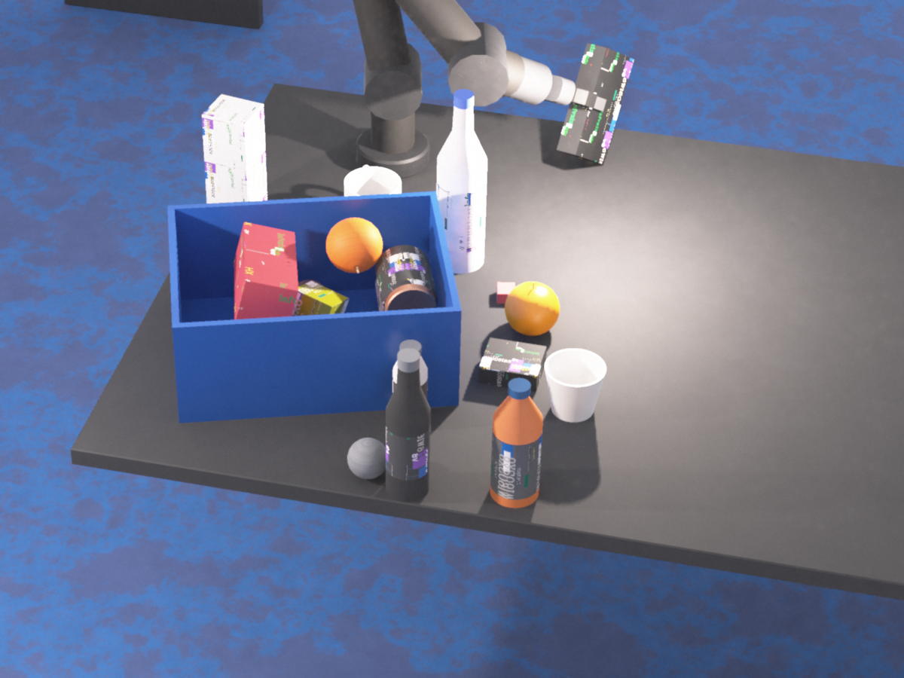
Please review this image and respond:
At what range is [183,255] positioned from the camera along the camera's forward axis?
329.8 centimetres

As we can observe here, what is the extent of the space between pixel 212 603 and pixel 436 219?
37.31 inches

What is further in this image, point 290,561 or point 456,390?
point 290,561

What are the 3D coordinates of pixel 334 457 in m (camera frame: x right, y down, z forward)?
(-0.163, 0.165, 3.067)

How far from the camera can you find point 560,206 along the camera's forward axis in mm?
3575

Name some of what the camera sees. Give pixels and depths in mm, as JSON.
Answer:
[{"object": "box", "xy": [234, 151], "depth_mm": 3397}, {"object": "ball", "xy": [367, 458], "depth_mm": 2995}]

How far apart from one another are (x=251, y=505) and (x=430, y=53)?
65.84 inches

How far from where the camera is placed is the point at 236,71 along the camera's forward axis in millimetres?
5244

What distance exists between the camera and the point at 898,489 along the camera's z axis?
3.037 metres

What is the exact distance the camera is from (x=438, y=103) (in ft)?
16.888

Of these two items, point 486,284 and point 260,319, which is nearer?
point 260,319

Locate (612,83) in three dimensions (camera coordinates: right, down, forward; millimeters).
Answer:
(263, -420, 3616)

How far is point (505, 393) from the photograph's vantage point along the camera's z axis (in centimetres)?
318.7

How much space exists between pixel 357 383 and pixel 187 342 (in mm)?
251

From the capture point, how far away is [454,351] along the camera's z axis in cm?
310.2

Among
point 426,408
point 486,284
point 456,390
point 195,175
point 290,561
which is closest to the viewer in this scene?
point 426,408

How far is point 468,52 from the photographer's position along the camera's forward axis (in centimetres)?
337.5

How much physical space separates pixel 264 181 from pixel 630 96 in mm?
1875
